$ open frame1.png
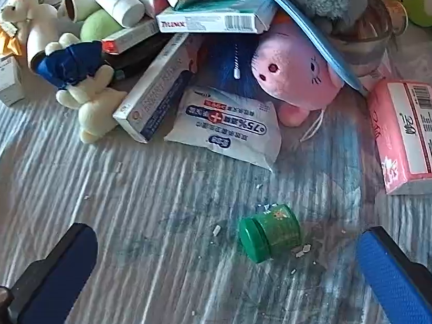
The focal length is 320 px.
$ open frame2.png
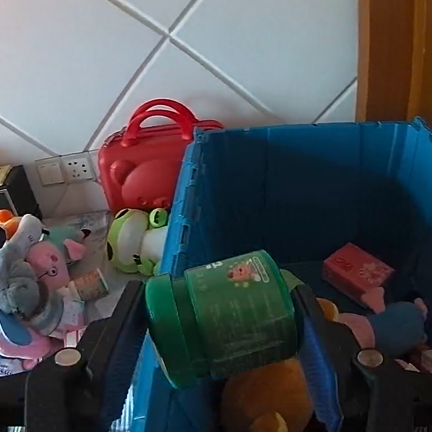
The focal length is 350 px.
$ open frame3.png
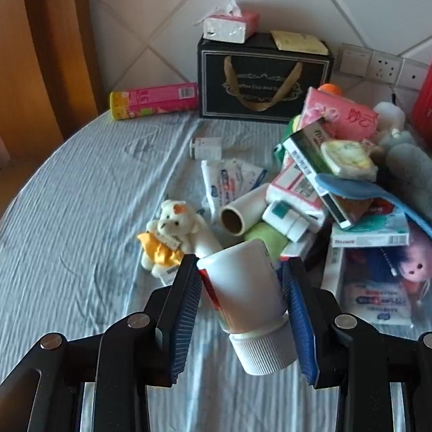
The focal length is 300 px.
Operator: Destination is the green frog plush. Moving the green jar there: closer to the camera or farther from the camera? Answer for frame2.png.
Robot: Farther.
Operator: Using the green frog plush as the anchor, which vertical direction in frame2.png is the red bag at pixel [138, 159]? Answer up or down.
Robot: Up.
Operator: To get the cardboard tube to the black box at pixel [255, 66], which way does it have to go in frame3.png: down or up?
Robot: Up.
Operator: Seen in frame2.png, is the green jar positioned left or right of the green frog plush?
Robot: Right.
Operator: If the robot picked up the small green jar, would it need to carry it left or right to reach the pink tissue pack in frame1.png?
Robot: Right.
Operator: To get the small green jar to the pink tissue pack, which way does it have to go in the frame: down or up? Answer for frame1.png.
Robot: Up.
